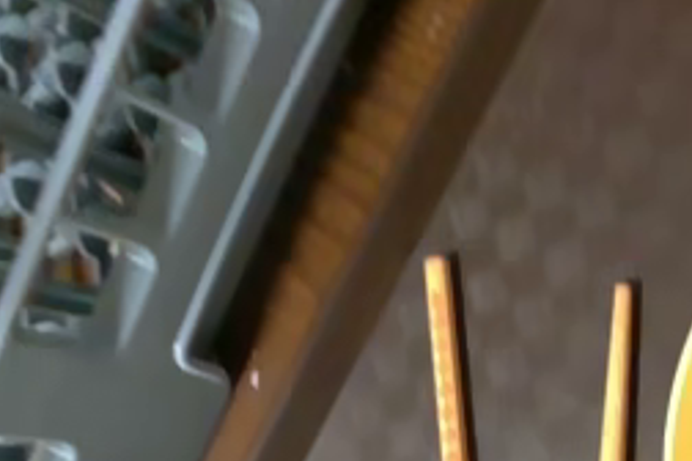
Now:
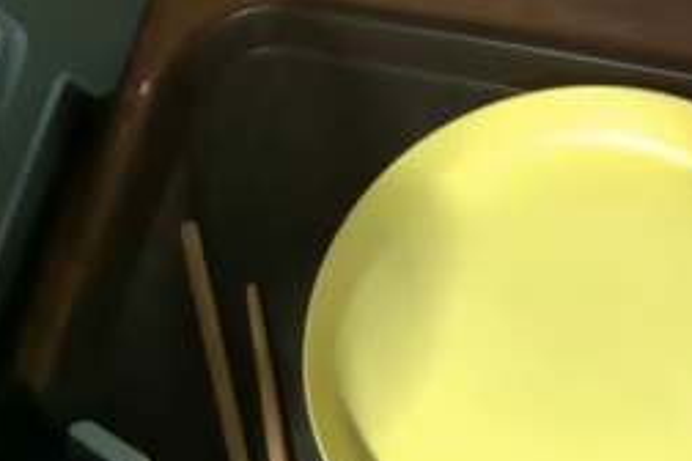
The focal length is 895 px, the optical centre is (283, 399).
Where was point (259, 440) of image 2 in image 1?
out of view
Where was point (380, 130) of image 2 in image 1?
out of view
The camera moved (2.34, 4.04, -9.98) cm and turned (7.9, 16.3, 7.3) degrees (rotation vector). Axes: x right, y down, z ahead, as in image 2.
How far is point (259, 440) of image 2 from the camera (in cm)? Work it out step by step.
In image 1: out of view, so can't triangulate
Estimated depth ≈ 36.0 cm
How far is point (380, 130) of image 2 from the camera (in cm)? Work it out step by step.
In image 1: out of view, so can't triangulate
Estimated depth ≈ 36.2 cm
